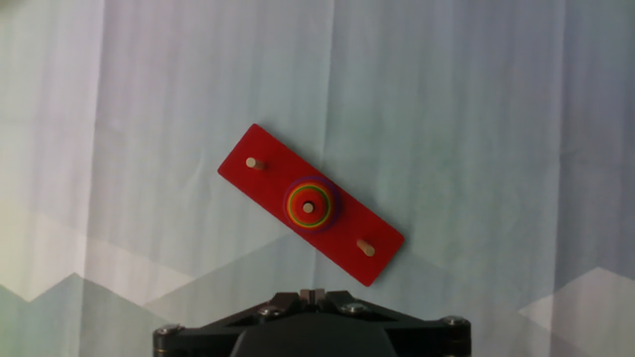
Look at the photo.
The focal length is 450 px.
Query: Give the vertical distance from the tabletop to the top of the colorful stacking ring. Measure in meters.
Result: around 0.068 metres
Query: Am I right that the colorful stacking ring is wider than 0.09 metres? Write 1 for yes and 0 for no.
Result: 0
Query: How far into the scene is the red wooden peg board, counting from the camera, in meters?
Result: around 0.397 metres
